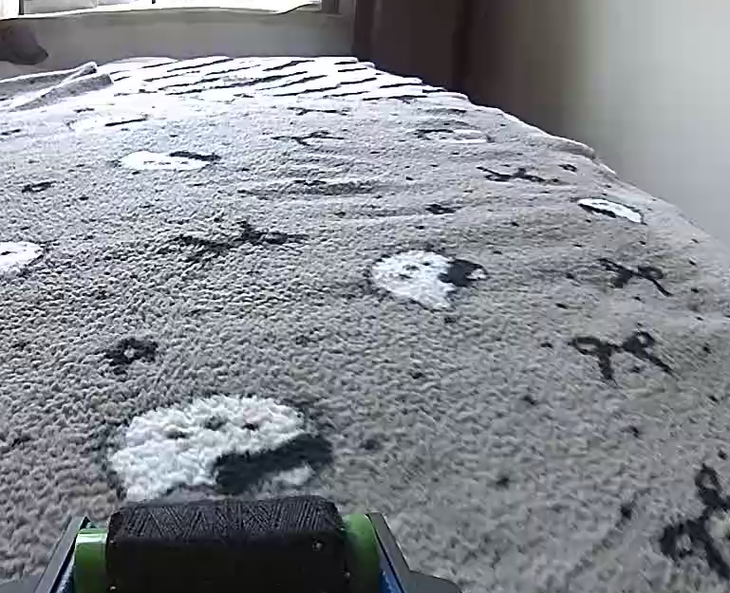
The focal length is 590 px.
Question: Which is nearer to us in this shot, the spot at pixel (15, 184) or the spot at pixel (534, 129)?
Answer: the spot at pixel (15, 184)

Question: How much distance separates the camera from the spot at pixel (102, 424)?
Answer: 23.9 centimeters

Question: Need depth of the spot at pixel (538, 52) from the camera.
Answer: 170.1 centimeters

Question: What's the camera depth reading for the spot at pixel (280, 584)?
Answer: 8.9 centimeters

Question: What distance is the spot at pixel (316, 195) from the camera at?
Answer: 51.5 centimeters

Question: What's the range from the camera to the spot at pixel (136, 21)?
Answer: 143.4 centimeters

